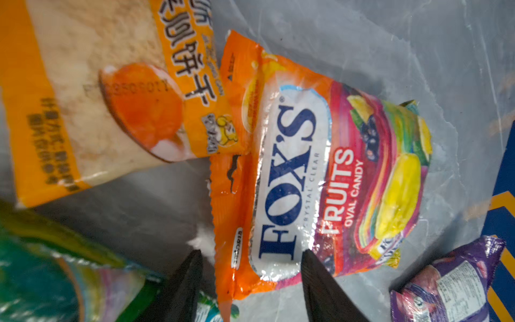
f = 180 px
Using the gripper's own axes, the move from the fingertips to the orange biscuit packet at pixel (97, 111) is 5.2 centimeters left, 7.2 centimeters up and 0.1 centimeters forward.
